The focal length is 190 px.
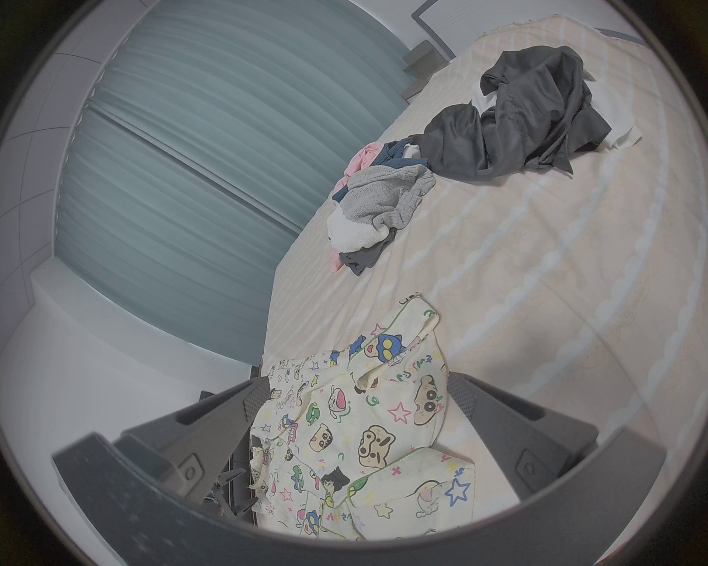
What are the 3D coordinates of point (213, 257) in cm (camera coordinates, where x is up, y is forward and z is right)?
(21.1, 130.9, -112.0)

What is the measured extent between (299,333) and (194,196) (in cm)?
134.3

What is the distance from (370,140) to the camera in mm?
1188

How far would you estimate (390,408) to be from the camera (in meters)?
0.207

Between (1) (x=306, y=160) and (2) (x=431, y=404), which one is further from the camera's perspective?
(1) (x=306, y=160)

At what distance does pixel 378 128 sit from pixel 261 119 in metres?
0.821

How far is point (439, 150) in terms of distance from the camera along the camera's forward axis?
358 millimetres

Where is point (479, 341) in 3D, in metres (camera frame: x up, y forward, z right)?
(-0.060, 0.171, 0.130)

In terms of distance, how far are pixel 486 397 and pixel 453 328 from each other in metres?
0.154

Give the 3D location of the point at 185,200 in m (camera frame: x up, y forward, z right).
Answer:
(0.598, 1.018, -1.208)

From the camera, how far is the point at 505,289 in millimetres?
172

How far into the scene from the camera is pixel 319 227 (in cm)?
88.3

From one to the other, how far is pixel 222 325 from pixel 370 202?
6.316 ft

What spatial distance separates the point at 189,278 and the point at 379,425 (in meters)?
1.820

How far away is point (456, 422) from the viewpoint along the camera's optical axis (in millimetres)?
147

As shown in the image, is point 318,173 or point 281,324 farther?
point 318,173

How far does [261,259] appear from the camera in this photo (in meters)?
1.451

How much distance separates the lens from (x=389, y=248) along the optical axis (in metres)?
0.372

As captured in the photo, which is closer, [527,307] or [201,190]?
[527,307]

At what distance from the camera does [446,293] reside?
0.229 m

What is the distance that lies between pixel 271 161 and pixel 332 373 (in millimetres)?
1358

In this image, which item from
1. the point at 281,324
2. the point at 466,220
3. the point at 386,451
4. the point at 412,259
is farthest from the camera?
the point at 281,324

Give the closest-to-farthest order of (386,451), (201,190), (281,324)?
(386,451) → (281,324) → (201,190)
